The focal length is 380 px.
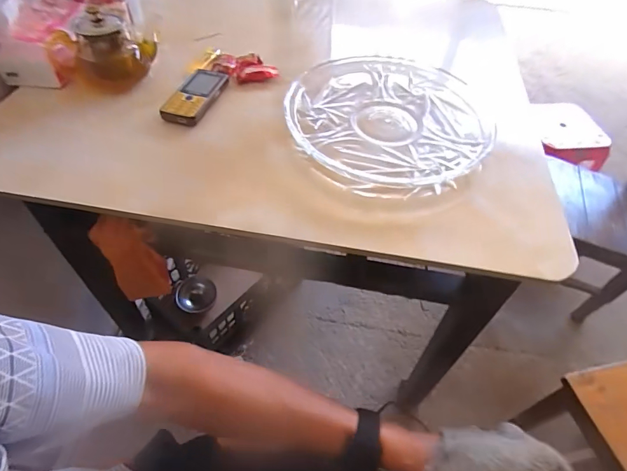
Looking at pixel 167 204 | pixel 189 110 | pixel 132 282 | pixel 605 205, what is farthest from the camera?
pixel 605 205

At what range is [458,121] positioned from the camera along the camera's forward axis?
57.0 centimetres

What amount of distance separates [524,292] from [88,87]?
1.249 metres

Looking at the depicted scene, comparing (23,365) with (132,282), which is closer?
(23,365)

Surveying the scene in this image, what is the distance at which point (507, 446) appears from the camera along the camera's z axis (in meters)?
0.346

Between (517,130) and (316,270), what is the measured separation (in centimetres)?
103.6

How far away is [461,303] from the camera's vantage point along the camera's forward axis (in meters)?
0.615

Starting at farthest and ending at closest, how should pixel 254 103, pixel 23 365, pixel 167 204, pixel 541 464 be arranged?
pixel 254 103 > pixel 167 204 > pixel 541 464 > pixel 23 365

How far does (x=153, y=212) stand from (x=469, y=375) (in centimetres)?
97.7

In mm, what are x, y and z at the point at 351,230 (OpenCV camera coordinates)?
(45, -6, 449)

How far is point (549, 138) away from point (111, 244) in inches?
50.70

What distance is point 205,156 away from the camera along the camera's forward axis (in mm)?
523

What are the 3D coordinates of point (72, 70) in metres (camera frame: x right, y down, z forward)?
(-0.364, -0.249, 0.579)

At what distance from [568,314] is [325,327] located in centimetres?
74.8

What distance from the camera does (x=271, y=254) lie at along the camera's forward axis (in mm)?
611

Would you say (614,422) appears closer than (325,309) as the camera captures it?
Yes

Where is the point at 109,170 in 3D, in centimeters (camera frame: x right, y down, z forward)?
(-26.2, -8.4, 49.3)

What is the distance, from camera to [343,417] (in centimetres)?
38.0

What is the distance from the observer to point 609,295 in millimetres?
1024

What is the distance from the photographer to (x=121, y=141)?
533mm

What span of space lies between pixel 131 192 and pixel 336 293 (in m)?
0.793

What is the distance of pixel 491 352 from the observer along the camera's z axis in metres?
1.089

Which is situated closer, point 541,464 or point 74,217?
point 541,464
